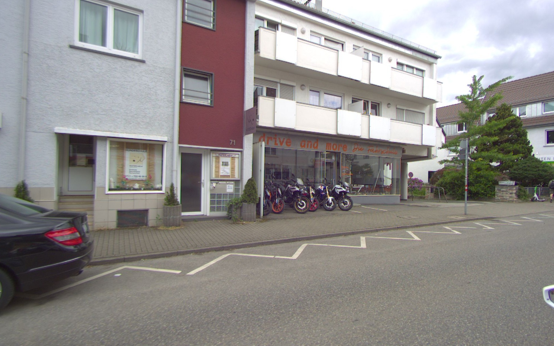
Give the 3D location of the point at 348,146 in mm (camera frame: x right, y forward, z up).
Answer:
(3872, 15532, 1403)

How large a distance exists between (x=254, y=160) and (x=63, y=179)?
5.71 m

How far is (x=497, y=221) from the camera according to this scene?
10.5 m

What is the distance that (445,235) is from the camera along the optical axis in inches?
305

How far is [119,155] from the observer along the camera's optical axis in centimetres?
813

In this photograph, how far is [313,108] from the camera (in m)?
13.0

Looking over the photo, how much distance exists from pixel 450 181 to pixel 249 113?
64.2 ft

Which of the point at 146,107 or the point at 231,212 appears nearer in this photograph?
the point at 146,107

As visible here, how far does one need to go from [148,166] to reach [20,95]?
3.23 metres

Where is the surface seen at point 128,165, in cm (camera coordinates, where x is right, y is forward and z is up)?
(-424, 821, 21)

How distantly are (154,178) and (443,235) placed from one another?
8332mm

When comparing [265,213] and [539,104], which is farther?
[539,104]

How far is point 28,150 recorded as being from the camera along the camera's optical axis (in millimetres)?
6919

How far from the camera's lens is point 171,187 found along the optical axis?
27.2 ft

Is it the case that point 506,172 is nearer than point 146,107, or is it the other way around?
point 146,107

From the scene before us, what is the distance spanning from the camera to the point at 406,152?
805 inches

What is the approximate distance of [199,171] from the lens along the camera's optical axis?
9.41 m

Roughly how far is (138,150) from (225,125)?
2717 millimetres

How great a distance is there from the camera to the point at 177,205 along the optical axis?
818 centimetres

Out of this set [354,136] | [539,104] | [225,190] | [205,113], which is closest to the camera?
[205,113]

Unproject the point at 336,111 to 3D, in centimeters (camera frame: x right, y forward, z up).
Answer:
(282, 1362, 278)

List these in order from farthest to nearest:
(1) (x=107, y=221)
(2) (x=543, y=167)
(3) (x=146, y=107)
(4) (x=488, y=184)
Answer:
(2) (x=543, y=167)
(4) (x=488, y=184)
(3) (x=146, y=107)
(1) (x=107, y=221)

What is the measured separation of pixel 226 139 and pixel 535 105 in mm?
33664
